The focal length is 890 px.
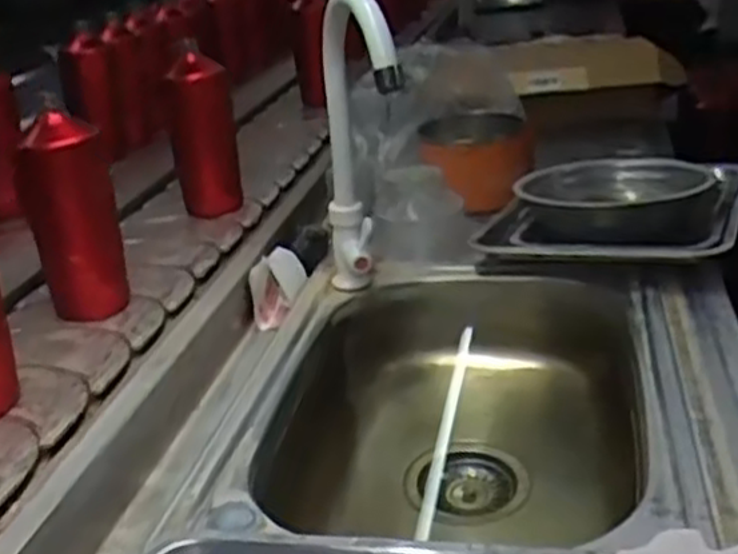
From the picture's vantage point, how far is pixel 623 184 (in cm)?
106.1

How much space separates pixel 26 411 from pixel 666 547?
0.495 metres

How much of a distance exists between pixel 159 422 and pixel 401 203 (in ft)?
1.294

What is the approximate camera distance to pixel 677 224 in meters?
0.914

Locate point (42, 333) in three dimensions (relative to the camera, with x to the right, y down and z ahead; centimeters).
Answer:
(-31.6, 5.4, 85.0)

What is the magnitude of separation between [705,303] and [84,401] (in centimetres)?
56.0

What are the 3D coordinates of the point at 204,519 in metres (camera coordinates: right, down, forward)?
(-0.114, 0.168, 0.614)

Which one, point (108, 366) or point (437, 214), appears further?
point (437, 214)

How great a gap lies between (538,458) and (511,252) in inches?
9.36

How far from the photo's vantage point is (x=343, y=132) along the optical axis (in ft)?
2.945

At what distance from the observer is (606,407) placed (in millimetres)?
852

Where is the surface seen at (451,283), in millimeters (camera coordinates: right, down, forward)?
(89, 7, 962)

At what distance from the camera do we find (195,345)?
828 mm

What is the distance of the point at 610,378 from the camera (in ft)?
2.887

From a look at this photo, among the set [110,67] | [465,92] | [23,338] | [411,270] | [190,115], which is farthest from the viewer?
[110,67]

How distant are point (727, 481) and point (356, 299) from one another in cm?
44.6

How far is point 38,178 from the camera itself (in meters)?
0.811

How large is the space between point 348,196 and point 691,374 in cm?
38.5

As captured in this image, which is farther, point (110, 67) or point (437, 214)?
point (110, 67)

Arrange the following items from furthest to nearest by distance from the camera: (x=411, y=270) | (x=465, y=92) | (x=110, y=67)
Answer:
(x=110, y=67) > (x=465, y=92) > (x=411, y=270)

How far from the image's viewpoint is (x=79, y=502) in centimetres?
61.9

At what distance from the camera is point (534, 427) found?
796mm
